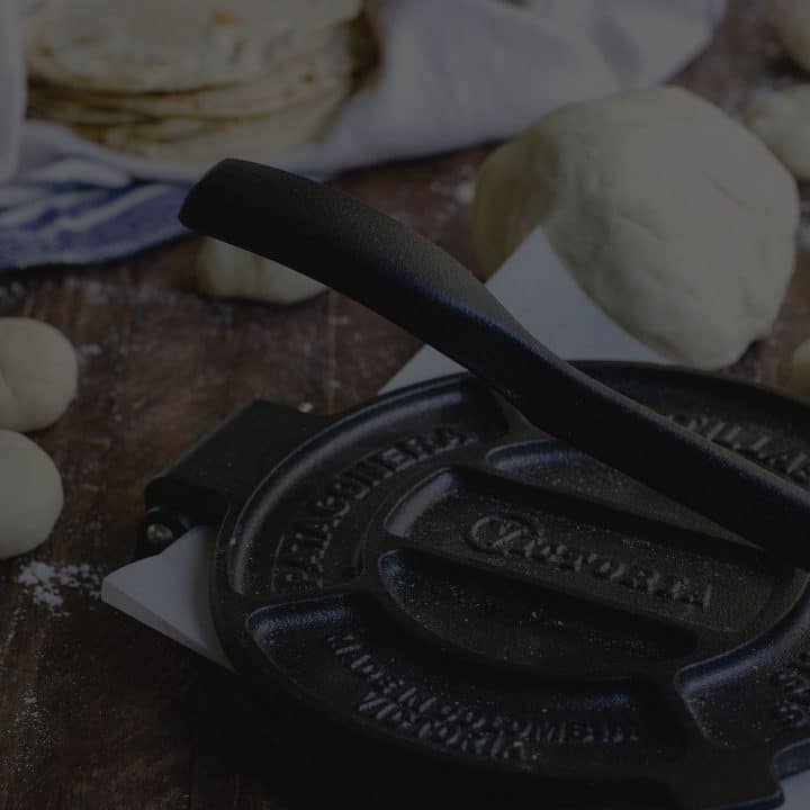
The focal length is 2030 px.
**Compute the depth of the tortilla press hinge at [219, 470] in camera coordinates. [cm] Reply in plain English.**
It's 64.8 cm away.

**If I'm looking through this camera, how far away is the tortilla at [216, 99]? [cm] Reply in plain English.**
About 86.5 cm.

**How much deeper does the point at [225, 134] sit in the image than the point at [587, 659]? [cm] Reply in plain English.**
Around 31.1 cm, I think.

